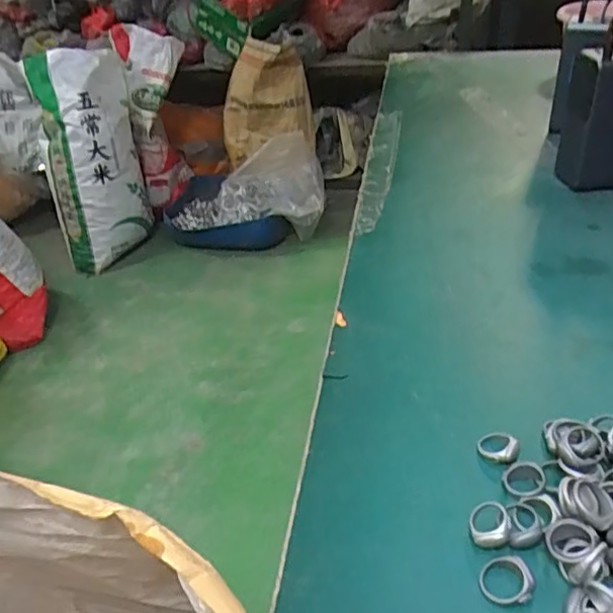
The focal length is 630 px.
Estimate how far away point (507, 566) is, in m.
0.300
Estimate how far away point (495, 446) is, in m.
0.369
